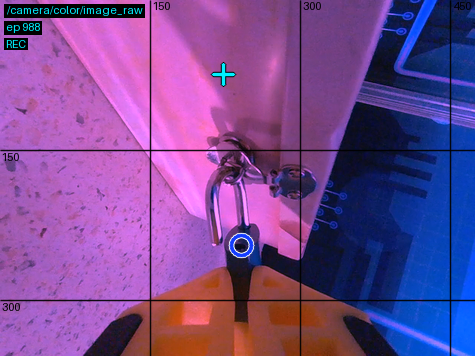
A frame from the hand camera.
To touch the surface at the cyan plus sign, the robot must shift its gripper 0.2 inches to the left, 2.5 inches up and 0.1 inches forward.
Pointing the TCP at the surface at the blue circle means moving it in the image up.
